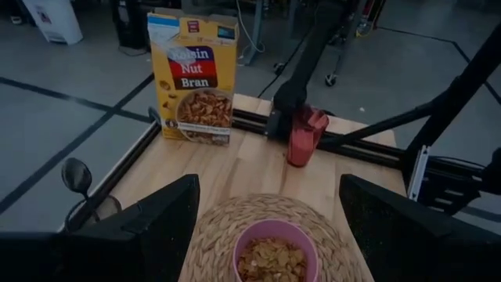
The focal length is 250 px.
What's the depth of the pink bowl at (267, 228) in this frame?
50.4 centimeters, roughly.
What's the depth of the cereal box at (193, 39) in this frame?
57.1 centimeters, roughly.
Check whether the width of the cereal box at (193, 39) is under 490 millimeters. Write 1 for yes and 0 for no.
1
